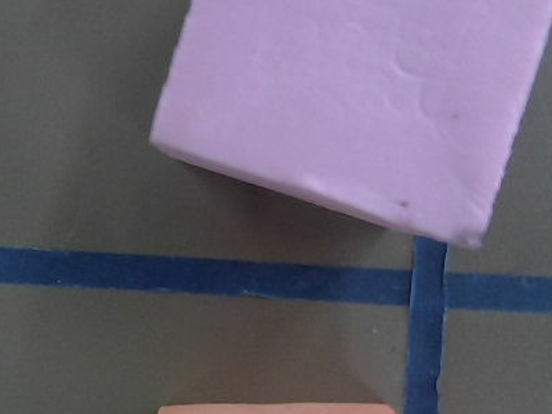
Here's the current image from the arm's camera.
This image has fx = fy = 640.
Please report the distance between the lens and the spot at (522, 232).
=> 180 mm
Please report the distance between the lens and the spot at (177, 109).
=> 111 mm
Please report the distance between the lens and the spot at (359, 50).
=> 113 mm
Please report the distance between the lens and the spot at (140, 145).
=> 169 mm
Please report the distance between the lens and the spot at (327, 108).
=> 113 mm
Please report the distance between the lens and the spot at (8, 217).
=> 166 mm
